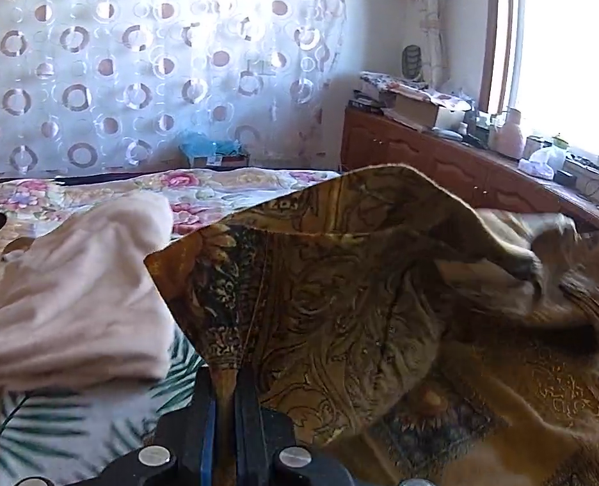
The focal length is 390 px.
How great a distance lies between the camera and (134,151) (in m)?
1.885

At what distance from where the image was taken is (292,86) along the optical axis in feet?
6.861

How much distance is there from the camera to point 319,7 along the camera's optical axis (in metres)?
1.956

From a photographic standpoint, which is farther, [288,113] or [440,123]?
[288,113]

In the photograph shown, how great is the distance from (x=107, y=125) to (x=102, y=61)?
33.7 cm

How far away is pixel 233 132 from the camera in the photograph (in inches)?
82.09

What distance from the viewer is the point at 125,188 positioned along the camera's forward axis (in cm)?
125.7

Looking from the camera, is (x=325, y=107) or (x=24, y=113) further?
(x=325, y=107)

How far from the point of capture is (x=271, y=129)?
7.080 ft

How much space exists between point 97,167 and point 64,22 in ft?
2.606

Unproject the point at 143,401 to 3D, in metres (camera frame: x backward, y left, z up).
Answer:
(-0.218, 0.095, -0.098)

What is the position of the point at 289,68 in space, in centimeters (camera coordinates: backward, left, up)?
(-204.2, 2.1, 96.5)

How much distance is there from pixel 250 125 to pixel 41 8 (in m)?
1.279

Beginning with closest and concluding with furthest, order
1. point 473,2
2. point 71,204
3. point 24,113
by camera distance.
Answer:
1. point 71,204
2. point 24,113
3. point 473,2

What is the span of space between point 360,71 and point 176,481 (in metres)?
2.475

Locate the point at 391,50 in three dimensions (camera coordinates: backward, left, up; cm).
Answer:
(-228.1, -63.2, 122.8)

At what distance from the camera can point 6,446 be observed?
15.8cm

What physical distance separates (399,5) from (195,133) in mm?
1545

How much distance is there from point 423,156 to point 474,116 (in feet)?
1.292

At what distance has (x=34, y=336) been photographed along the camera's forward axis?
215 mm

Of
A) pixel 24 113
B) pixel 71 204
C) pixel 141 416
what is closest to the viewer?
pixel 141 416

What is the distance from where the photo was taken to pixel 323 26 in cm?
201.4
